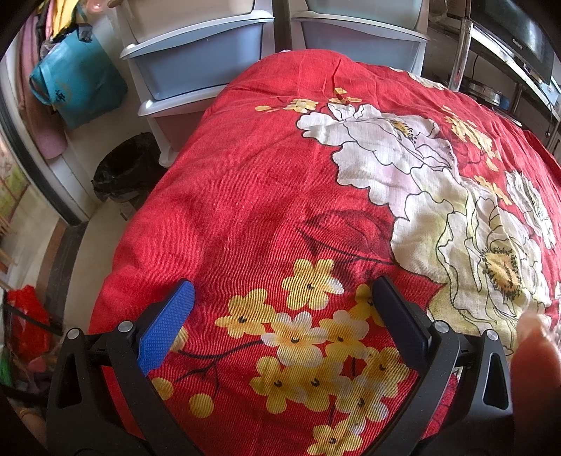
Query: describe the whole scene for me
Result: A gripper with two black fingers is held over a red cloth printed with white and yellow flowers, which covers most of the view. Behind it are stacked plastic bins with bluish fronts, and on the left there's a dark bin liner on the floor and a teal bag hanging up. Part of a dark screen and some metal framing show at the top right.
Query: How far does the camera sit from the spot at pixel (319, 219)? Roughly is fine. Reply in plain English.
Result: Measured from the camera, the spot at pixel (319, 219) is 10 cm away.
Query: Could you estimate how far the red floral cloth at pixel (266, 182) is from the camera? Roughly is fine. Reply in plain English.
Result: Measured from the camera, the red floral cloth at pixel (266, 182) is 11 cm away.
Query: How far back from the lens is the spot at pixel (244, 300)? Roughly is fine. Reply in plain English.
Result: Measured from the camera, the spot at pixel (244, 300) is 8 cm away.
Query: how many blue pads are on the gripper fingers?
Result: Two
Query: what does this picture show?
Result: A gripper's open fingers over a red flower-print cloth in a cluttered room, with plastic storage bins behind.
